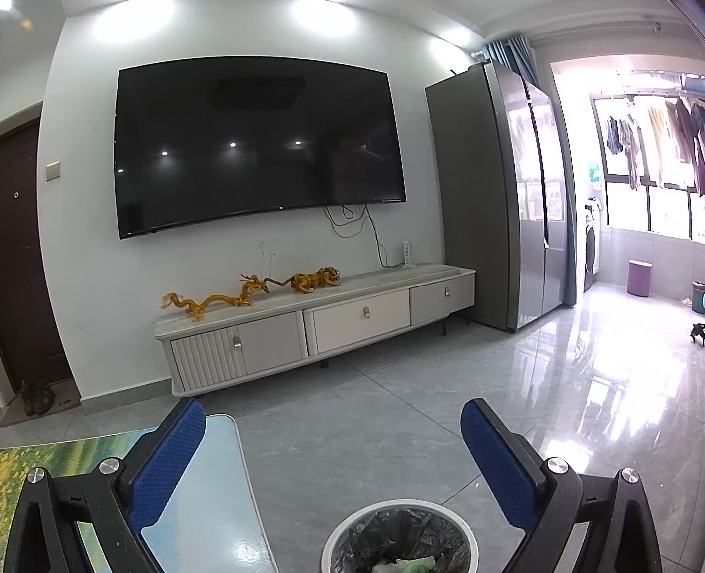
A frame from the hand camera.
The depth at the bin at (401, 560) is 36 centimetres.
In the real scene, the point at (387, 362) and the bin at (401, 560) are separated by 120 centimetres, point to point.
The point at (81, 381) lies at roughly 105 centimetres from the camera.
In this image, the depth of the point at (301, 142) is roughly 143 centimetres.
In this image, the depth of the point at (538, 88) is roughly 165 centimetres.
